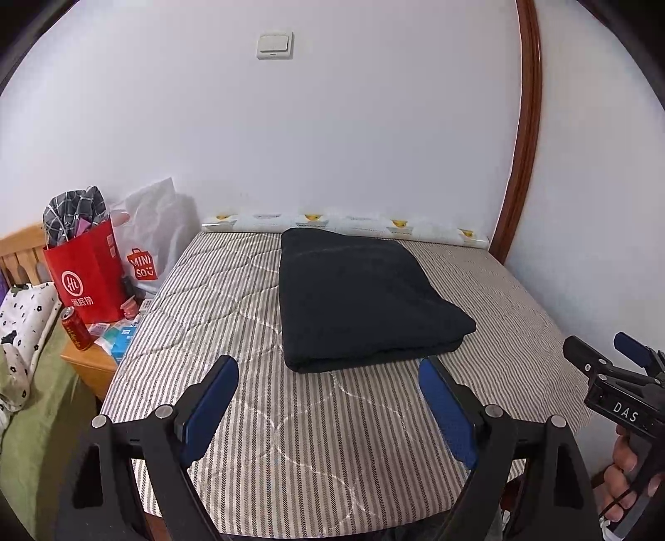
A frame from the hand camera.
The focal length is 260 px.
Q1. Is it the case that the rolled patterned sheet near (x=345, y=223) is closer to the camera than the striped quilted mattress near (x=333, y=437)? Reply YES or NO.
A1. NO

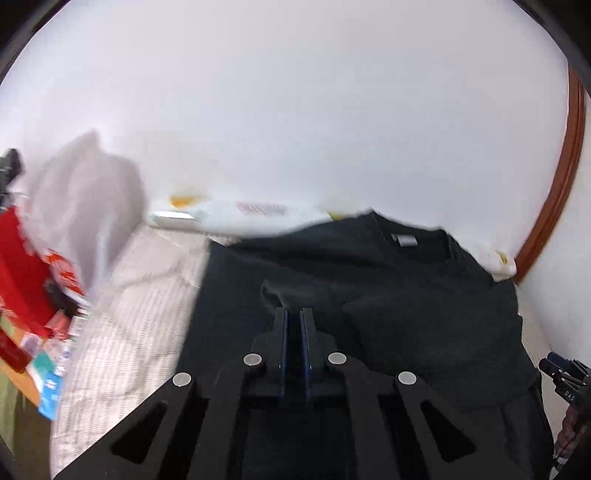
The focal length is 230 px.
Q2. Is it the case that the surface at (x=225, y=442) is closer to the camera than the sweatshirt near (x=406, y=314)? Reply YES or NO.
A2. YES

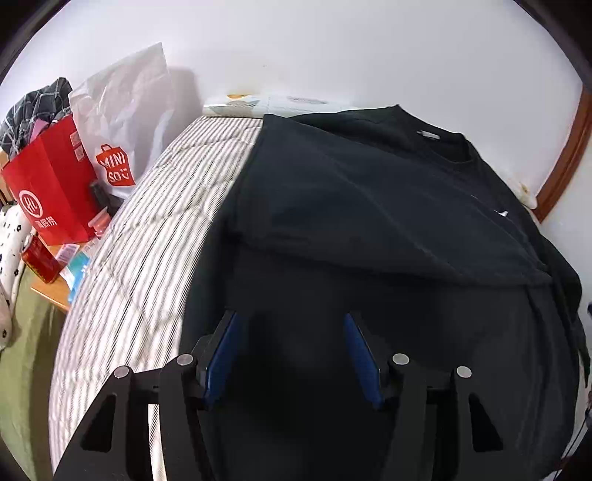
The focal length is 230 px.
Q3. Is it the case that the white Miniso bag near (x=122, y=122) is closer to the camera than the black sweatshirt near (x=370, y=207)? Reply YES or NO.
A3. NO

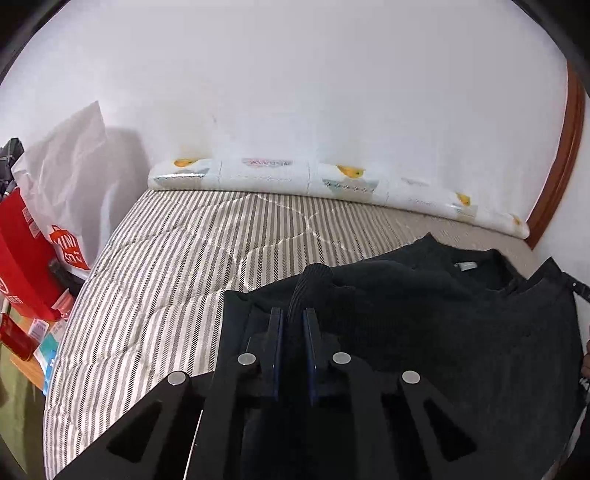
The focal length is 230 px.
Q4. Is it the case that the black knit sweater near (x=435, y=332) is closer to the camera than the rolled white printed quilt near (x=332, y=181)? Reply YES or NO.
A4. YES

